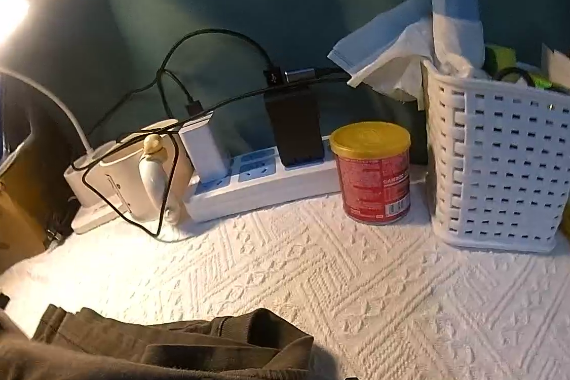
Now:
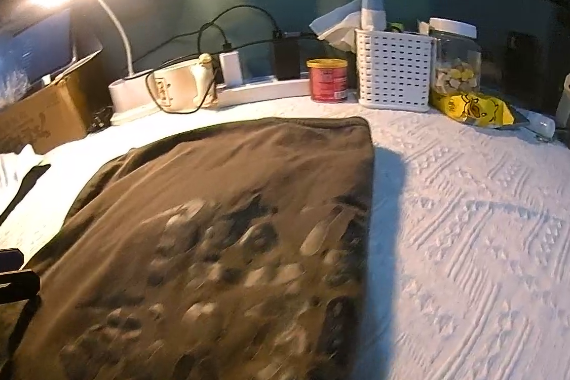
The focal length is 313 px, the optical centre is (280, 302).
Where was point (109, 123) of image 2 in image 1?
[69, 231]
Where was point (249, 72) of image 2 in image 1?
[239, 147]
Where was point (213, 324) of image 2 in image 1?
out of view
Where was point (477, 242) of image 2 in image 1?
out of view
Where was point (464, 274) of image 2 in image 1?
out of view
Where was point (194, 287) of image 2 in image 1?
out of view
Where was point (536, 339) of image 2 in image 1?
out of view
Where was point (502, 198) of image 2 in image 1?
out of view
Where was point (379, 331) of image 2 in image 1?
out of view
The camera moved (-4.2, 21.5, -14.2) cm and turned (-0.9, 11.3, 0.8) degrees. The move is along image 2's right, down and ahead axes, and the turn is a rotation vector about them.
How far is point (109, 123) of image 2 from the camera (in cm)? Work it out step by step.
Same point in image 1: (69, 231)
Lens distortion: too large to triangulate
Depth by eye ≈ 41.8 cm
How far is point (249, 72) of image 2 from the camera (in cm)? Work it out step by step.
Same point in image 1: (239, 147)
Lens distortion: too large to triangulate
Depth by eye ≈ 39.3 cm
